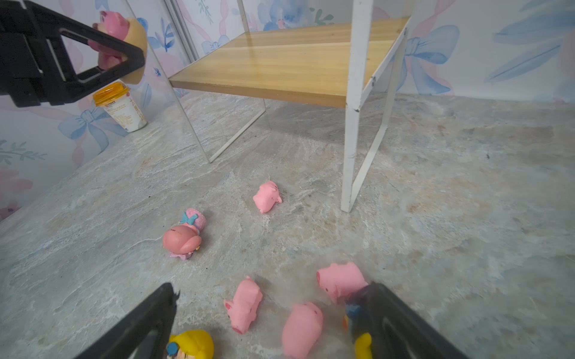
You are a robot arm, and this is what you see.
Operator: If the pink pigs were moved to exactly where the black-and-yellow creature is, would it look smaller in the photo?
Robot: No
Operator: Which direction, right or left, should a viewer glance to move from the black-and-yellow creature over to the yellow-haired doll in this picture?
Robot: Left
Operator: Which direction, right or left in the image, do you nudge the yellow-haired doll to move it farther from the black-and-yellow creature?
Robot: Left
Operator: When painting this scene from back to front, would the pink pigs be painted before the yellow-haired doll?
Robot: Yes
Operator: If a horizontal line swept up the image from its bottom edge, which would it touch first, the pink pigs or the black-and-yellow creature?
Robot: The black-and-yellow creature
